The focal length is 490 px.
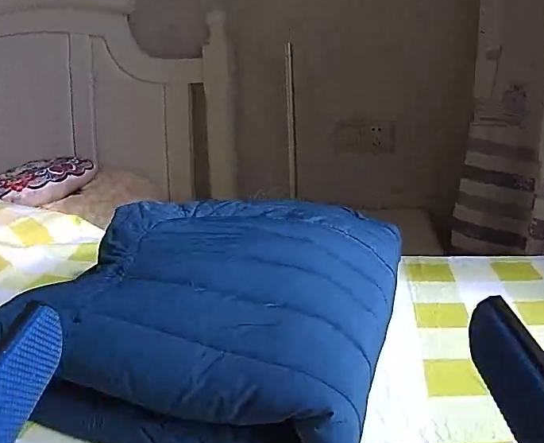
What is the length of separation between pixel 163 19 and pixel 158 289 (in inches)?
46.89

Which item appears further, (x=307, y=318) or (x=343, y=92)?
(x=343, y=92)

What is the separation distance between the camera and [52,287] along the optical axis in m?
0.337

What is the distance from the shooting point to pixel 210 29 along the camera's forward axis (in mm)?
1245

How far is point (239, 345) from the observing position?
0.903ft

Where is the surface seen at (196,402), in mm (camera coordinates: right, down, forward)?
(-42, 102, 261)

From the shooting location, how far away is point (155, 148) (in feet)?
4.532

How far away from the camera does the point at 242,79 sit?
1314 millimetres

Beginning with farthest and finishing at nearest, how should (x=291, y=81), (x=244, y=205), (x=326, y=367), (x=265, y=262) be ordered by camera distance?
(x=291, y=81)
(x=244, y=205)
(x=265, y=262)
(x=326, y=367)

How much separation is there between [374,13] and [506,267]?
0.867 m

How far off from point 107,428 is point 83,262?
38.4 centimetres

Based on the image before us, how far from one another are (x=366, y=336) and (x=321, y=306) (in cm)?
3.6

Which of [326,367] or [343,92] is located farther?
[343,92]

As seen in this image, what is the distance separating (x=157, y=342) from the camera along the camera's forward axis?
27.7 cm

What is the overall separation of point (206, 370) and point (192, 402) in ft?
0.069

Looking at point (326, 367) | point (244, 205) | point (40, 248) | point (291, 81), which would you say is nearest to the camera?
point (326, 367)

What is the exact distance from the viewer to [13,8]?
4.333 feet

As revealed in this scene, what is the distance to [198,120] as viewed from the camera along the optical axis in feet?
4.416

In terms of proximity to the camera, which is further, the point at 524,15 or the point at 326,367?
the point at 524,15

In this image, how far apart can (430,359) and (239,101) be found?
3.464 ft

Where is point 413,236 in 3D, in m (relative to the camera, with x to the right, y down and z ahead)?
(0.331, 0.040, 1.124)

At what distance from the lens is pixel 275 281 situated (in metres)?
0.331

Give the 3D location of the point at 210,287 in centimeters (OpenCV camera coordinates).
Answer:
(-4.1, 4.4, 32.1)
